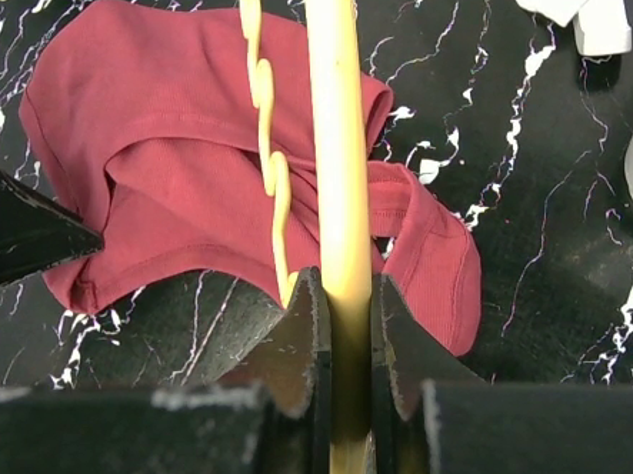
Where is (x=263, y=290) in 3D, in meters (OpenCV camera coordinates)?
(-0.034, 0.035, 0.375)

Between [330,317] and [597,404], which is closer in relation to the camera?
[597,404]

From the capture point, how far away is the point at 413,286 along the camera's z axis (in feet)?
1.052

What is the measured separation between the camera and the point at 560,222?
335mm

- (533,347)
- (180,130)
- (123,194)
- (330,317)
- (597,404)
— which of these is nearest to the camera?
(597,404)

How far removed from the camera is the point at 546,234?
33.5 centimetres

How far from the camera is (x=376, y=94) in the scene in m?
0.375

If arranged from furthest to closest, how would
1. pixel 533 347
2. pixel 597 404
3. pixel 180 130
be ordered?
1. pixel 180 130
2. pixel 533 347
3. pixel 597 404

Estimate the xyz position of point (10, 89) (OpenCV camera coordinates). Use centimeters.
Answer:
(-26.0, -12.6, 49.0)

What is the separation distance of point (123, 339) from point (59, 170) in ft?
0.440

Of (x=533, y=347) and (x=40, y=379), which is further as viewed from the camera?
(x=40, y=379)

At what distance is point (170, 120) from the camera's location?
0.369 m

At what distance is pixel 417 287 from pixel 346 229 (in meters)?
0.210

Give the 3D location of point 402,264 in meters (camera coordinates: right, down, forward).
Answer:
(0.049, 0.016, 0.319)

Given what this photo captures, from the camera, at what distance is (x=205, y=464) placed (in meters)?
0.037

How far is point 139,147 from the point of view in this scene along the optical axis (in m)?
0.367

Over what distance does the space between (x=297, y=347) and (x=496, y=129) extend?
309 mm

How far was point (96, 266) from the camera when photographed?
1.336ft

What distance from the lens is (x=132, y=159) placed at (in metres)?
0.367

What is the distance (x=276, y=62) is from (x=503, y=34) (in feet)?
0.540

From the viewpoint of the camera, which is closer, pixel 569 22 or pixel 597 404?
pixel 597 404

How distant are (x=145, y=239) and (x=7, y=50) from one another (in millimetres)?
248

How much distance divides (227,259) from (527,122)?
219mm
